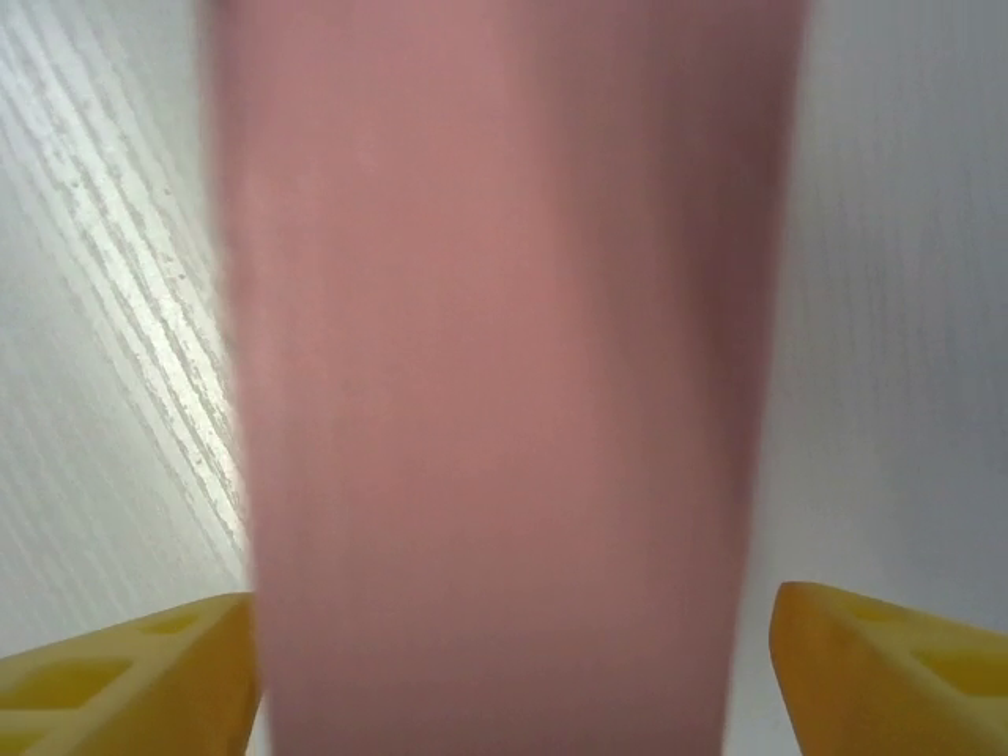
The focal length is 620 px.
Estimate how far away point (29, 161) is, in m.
0.127
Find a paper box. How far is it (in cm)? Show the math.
Position in the image: (506, 317)
Opposite edges: (237, 378), (764, 378)
Apparent size = 764 - 237 = 527 px
Physical size ~ 12.7 cm
Distance from the camera = focal length * physical size / apparent size = 620 * 12.7 / 527 = 14.9 cm
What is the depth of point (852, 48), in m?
0.132
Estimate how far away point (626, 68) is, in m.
0.129
